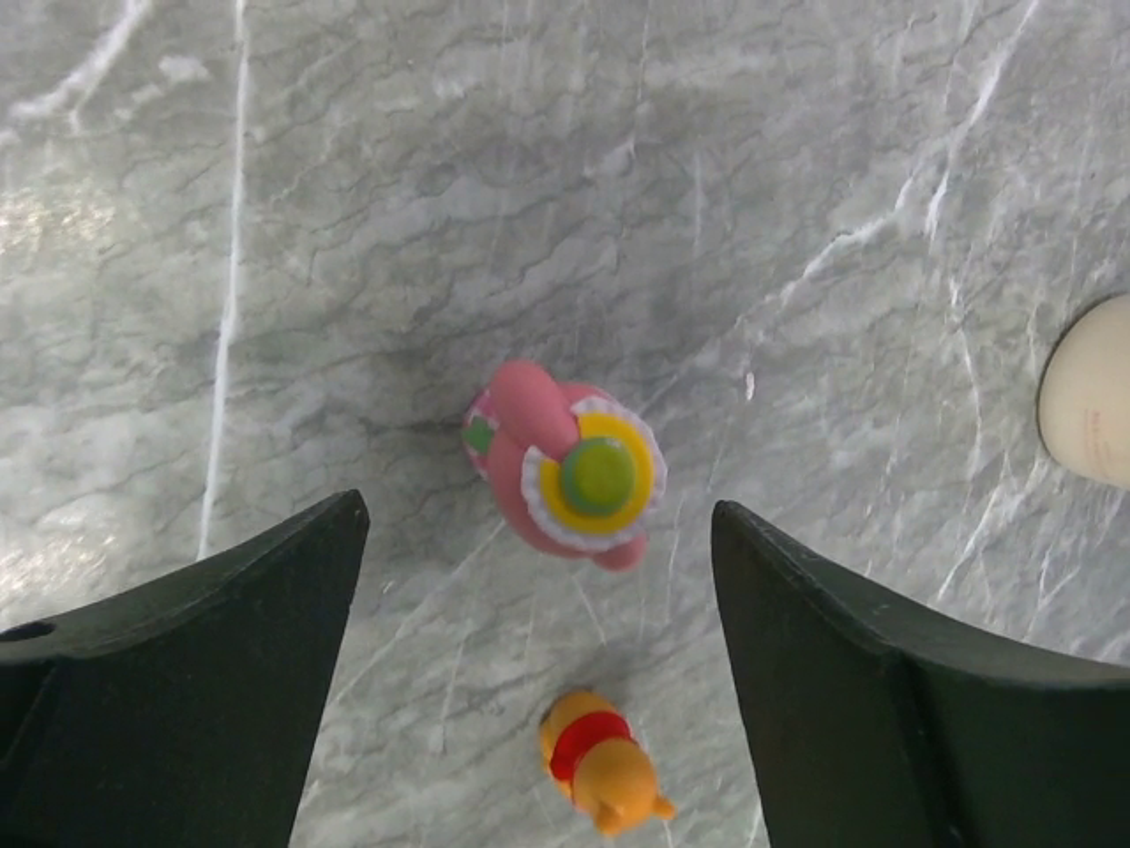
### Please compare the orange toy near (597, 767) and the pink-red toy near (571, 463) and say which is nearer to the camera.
The pink-red toy.

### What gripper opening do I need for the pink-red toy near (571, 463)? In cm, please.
3.8 cm.

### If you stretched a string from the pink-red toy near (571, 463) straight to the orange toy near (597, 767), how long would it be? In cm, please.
10.7 cm.

